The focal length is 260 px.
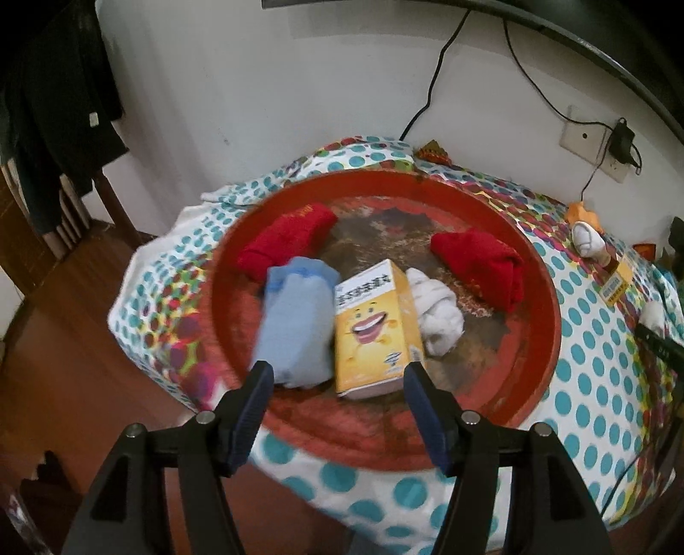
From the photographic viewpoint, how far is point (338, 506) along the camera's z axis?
13.7 centimetres

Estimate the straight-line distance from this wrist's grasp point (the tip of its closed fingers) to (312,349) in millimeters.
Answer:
34

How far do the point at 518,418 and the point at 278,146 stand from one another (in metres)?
0.632

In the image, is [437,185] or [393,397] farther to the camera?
[437,185]

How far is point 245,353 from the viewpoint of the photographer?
0.200m

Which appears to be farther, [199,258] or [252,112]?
[252,112]

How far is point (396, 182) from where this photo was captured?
1.026ft

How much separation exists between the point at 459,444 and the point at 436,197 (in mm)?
305

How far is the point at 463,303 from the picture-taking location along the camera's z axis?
0.225 m

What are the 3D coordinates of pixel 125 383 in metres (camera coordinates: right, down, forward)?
(-0.896, 0.372, 0.799)

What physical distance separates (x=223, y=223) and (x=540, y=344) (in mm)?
612

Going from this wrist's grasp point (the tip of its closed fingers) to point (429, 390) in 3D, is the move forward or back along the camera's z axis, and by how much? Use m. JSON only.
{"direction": "back", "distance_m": 0.040}

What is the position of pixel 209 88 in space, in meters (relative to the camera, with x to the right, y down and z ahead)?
(-0.310, -0.500, 0.431)

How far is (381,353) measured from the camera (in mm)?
153

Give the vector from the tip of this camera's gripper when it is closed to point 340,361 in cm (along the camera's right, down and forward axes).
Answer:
(0.2, 0.9, 3.9)

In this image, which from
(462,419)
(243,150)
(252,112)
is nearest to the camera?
(462,419)

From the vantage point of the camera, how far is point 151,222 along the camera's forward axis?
3.348 feet

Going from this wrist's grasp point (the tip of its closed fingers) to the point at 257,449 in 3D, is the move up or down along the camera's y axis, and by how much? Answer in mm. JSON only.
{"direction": "down", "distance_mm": 75}

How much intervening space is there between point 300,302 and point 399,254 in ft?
0.435

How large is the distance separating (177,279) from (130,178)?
3.033 feet

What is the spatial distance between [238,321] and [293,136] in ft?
1.502

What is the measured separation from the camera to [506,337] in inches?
7.91

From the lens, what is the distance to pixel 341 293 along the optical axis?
0.199 m

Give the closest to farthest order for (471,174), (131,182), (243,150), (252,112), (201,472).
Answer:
(201,472), (471,174), (252,112), (243,150), (131,182)

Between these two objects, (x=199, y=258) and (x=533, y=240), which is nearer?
(x=533, y=240)

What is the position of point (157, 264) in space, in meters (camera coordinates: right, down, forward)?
(-0.364, -0.061, 0.438)

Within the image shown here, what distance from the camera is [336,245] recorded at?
275 mm
